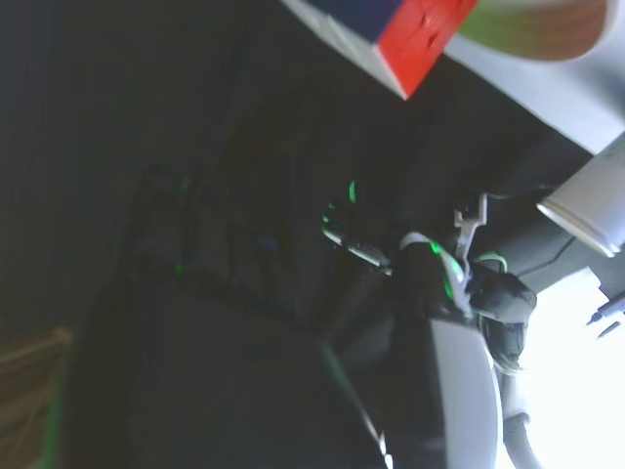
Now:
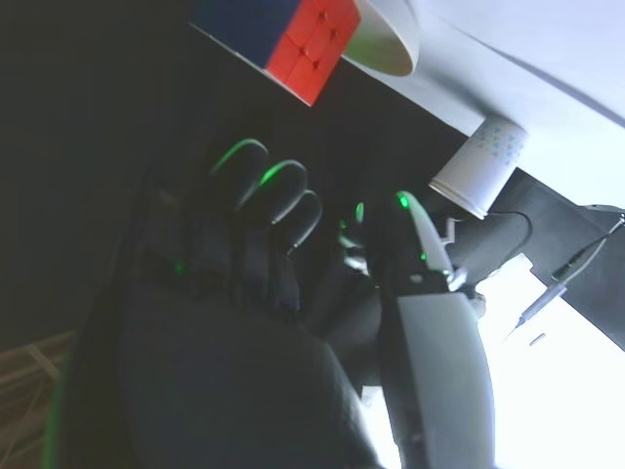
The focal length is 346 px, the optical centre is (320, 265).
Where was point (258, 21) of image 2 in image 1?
out of view
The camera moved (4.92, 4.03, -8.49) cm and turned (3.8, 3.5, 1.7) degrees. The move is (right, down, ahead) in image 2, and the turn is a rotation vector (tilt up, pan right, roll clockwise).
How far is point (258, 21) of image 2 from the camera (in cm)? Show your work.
Match in image 1: out of view, so can't triangulate
Depth by eye ~ 18.0 cm
